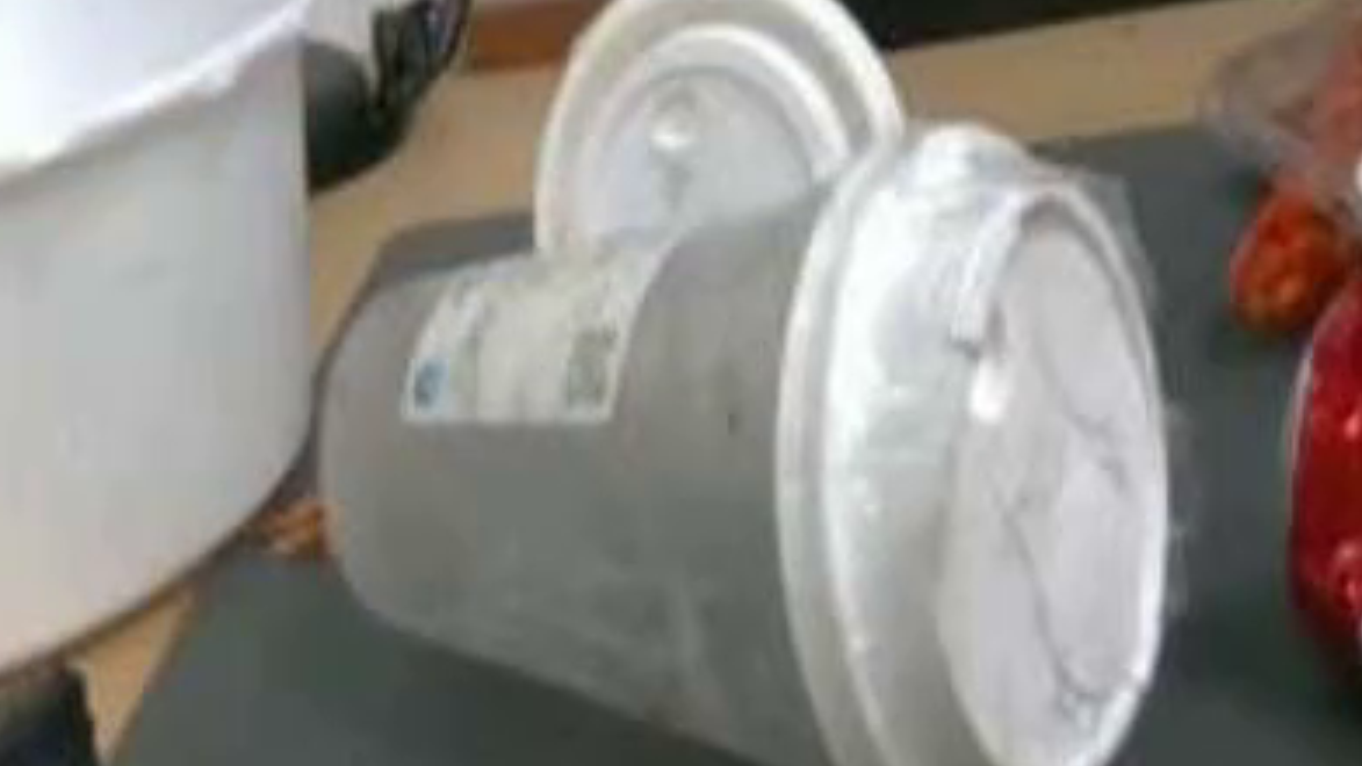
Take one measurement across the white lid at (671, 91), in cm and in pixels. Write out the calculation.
Actual span ≈ 7.3 cm
Edges: (551, 116), (875, 50)
Span in pixels = √((875 − 551)² + (116 − 50)²) = 331 px
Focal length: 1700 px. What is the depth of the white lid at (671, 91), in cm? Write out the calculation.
Depth = focal length × actual span ÷ span in pixels = 1700 × 7.3 ÷ 331 = 37.5 cm
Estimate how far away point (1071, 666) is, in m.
0.26
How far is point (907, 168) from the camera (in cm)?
24.7
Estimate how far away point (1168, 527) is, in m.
0.28
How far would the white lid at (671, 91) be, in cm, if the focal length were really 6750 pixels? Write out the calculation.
Depth = focal length × actual span ÷ span in pixels = 6750 × 7.3 ÷ 331 = 148.9 cm
